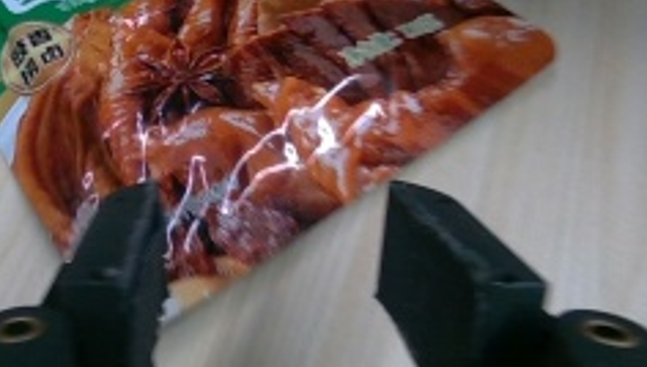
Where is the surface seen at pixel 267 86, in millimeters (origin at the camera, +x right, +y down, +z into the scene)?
(-17, -28, 172)

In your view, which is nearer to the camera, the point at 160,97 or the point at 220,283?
the point at 220,283

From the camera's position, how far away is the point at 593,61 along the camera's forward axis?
21.3cm

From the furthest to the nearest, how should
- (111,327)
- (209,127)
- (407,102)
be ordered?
(407,102)
(209,127)
(111,327)

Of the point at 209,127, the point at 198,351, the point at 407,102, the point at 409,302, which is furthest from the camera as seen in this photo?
the point at 407,102

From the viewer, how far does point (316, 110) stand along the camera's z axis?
0.173 metres

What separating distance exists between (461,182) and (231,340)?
0.264ft

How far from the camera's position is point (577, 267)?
0.170m

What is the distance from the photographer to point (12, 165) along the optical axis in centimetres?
15.5

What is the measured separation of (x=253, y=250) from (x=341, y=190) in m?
0.030

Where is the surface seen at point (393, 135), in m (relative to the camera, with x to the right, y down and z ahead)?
(0.019, -0.014, 0.177)

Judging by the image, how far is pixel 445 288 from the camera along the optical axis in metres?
0.083

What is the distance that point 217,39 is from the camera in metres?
0.178

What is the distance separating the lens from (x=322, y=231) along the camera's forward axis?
0.163m

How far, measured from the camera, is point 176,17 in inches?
7.15

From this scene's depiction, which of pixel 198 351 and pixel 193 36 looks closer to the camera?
pixel 198 351

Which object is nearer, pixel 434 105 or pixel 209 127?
pixel 209 127

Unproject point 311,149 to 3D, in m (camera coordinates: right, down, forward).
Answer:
(-0.004, -0.010, 0.168)

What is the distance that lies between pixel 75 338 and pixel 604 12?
218mm

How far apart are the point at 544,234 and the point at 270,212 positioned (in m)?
0.076

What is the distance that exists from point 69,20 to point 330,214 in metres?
0.100

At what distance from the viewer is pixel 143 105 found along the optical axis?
0.161 meters

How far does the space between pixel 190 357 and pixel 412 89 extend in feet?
0.336
